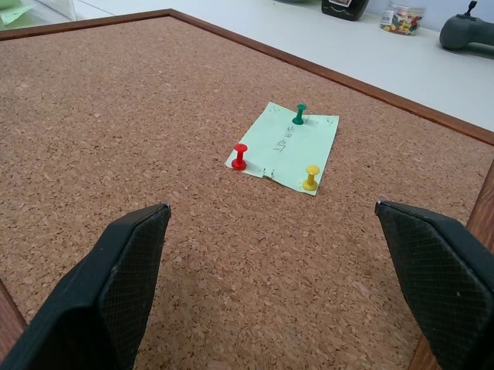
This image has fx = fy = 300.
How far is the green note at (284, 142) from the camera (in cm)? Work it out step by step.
True span: about 5.1 cm
Edge pixels: (246, 131), (328, 156)
Apparent span = sqrt((328 - 246)^2 + (156 - 131)^2) = 86 px
Distance from the camera = focal length * true span / apparent span = 300 * 5.1 / 86 = 17.8 cm
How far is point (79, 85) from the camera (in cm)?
21.3
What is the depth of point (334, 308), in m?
0.109
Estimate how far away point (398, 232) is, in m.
0.091
